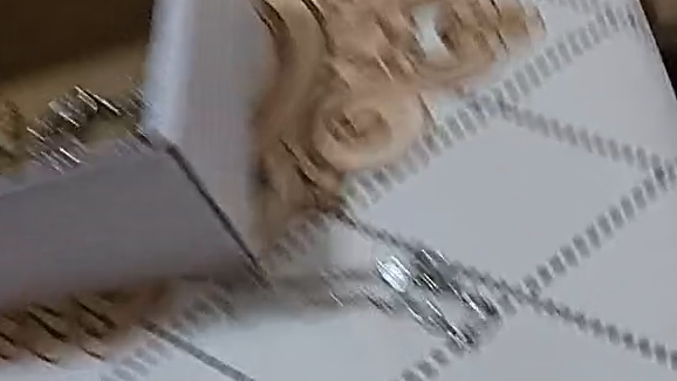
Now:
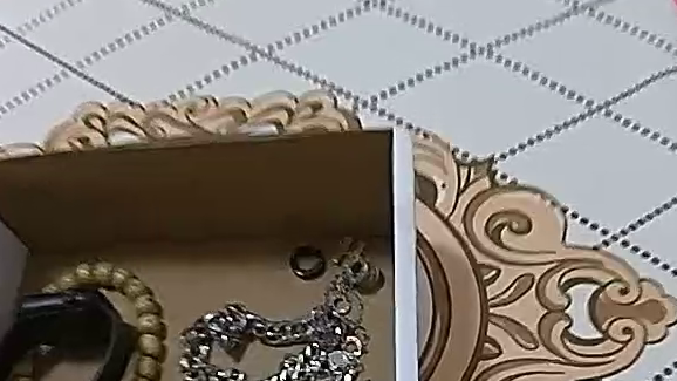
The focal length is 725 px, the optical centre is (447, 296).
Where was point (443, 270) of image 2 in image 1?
[284, 23]
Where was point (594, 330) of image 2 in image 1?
[443, 44]
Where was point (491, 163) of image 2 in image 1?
out of view
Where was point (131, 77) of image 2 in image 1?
out of view
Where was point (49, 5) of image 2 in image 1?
out of view
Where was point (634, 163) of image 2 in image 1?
out of view
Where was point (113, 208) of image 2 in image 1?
out of view
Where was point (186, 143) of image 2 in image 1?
out of view
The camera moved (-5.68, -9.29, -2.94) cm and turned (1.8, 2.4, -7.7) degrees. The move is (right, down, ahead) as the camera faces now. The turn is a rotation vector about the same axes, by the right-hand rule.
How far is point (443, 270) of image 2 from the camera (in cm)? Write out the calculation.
Match in image 1: (284, 23)
Lens distortion: too large to triangulate
Depth by eye ≈ 28.5 cm
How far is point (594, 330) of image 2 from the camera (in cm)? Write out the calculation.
Match in image 1: (443, 44)
Lens distortion: too large to triangulate
Depth by eye ≈ 27.6 cm
